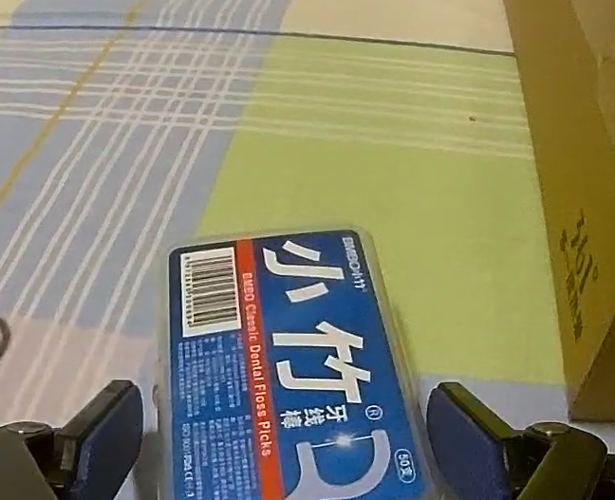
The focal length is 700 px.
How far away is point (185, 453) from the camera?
0.124 meters

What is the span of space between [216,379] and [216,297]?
21 mm

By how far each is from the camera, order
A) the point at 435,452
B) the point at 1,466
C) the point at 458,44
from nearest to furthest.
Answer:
the point at 1,466 → the point at 435,452 → the point at 458,44

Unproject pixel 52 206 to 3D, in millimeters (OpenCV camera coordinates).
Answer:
(-88, -15, 237)

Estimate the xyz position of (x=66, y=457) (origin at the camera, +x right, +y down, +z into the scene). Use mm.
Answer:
(-36, 31, 100)

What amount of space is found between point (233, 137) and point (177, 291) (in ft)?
0.393

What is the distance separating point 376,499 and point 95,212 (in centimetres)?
15.2

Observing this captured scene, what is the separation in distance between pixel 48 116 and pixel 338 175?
4.84 inches

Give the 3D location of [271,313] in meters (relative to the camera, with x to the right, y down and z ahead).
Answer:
(-0.007, 0.013, 0.148)

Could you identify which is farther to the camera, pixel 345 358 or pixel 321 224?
pixel 321 224

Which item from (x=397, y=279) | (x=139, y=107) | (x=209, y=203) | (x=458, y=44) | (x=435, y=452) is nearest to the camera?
(x=435, y=452)

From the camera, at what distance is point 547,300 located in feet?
0.675

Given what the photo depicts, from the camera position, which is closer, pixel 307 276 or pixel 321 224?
pixel 307 276

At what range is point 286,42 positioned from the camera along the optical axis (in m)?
0.310

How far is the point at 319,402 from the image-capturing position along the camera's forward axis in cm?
13.2

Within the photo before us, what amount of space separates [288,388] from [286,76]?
0.184 m

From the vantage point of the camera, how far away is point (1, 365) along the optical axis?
7.46 inches

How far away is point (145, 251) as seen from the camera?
0.221 metres

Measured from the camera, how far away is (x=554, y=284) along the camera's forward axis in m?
0.209

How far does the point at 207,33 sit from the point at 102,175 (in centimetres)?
10.4

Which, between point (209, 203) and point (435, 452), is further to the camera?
point (209, 203)

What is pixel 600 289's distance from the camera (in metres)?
0.158

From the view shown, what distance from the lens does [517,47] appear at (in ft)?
0.963
